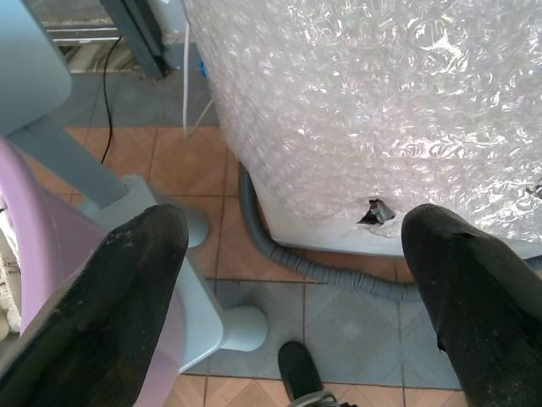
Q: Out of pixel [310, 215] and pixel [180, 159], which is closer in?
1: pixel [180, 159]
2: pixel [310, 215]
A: 2: pixel [310, 215]
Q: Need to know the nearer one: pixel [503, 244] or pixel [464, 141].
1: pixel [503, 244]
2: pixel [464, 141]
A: 1: pixel [503, 244]
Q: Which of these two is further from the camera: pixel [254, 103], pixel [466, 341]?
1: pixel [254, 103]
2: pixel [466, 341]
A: 1: pixel [254, 103]
